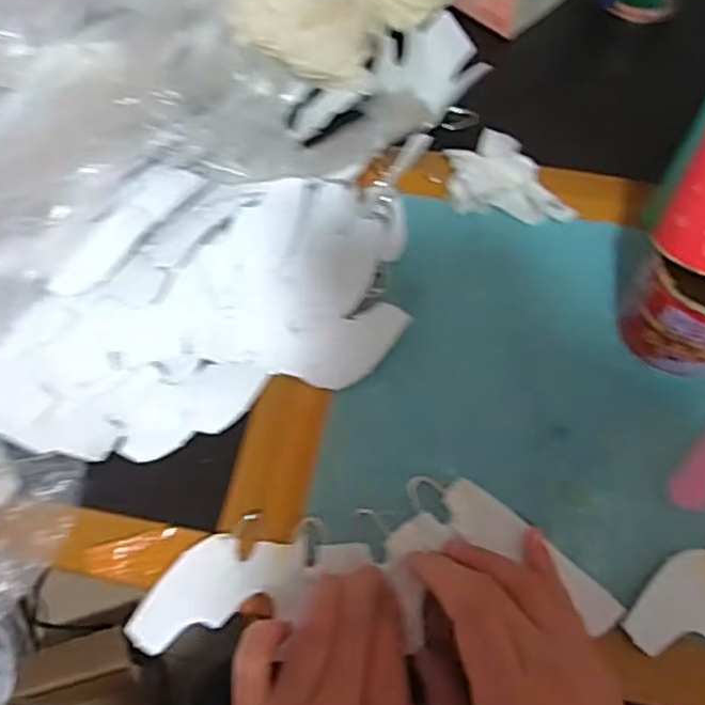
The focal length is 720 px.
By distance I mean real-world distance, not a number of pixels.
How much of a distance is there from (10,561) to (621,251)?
0.397m

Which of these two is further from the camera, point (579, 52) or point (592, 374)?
point (579, 52)

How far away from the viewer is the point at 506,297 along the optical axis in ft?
1.447

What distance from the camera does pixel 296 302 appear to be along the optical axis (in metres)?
0.426

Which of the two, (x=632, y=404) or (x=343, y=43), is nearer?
(x=632, y=404)

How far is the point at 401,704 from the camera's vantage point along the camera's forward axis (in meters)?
0.316

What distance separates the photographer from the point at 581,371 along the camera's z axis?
0.409 m

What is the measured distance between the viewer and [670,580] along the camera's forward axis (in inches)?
14.19

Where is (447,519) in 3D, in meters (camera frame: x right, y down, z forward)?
(0.049, 0.086, 0.377)

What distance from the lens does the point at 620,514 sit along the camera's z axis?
376mm

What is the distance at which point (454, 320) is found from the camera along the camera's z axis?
0.435 metres

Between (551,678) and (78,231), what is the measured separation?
0.317 meters

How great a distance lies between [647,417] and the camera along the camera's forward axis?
1.284 feet

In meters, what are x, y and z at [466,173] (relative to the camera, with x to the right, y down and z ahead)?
(0.073, -0.115, 0.451)

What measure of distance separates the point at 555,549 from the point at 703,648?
0.258 feet

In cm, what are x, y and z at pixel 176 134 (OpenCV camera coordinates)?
(-10.0, -12.5, 40.0)

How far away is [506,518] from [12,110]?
0.353 metres

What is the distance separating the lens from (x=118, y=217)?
39.3 cm

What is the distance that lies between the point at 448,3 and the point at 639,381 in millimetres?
330

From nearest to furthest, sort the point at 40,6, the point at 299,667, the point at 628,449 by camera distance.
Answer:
the point at 299,667, the point at 628,449, the point at 40,6

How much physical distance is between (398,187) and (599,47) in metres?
0.282

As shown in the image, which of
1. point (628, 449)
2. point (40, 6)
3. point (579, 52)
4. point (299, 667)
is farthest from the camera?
point (579, 52)

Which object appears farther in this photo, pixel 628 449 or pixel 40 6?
pixel 40 6
